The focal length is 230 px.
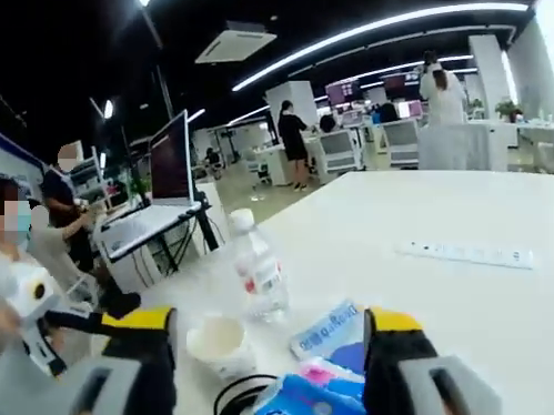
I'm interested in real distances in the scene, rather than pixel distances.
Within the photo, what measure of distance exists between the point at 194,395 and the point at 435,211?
62.7 centimetres

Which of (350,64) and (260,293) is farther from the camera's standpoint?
(350,64)

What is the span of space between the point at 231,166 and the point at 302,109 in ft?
7.21

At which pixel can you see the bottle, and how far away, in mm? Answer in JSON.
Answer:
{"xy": [260, 266], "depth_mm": 296}

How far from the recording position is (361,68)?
450.3 cm

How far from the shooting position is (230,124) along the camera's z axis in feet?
17.59

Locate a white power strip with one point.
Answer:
(469, 253)

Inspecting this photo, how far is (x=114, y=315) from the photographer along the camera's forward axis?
1.270ft

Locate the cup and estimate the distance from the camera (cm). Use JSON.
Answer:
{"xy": [219, 344], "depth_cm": 22.4}

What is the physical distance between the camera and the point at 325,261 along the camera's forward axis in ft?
1.49

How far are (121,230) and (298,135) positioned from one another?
3.25 metres

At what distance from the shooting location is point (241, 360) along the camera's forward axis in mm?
204

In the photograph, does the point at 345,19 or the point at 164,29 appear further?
the point at 345,19

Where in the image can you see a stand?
(189, 224)

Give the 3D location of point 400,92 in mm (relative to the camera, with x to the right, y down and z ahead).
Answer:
(1685, -1553, 2560)

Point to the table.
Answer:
(480, 327)

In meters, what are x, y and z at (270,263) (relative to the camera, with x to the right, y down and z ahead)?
(-0.009, 0.075, 0.306)

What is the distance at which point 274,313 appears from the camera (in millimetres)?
328

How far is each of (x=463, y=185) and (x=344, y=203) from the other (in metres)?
0.42

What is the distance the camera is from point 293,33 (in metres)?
3.03

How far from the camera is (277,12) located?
231.3cm

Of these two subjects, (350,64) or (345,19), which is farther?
(350,64)
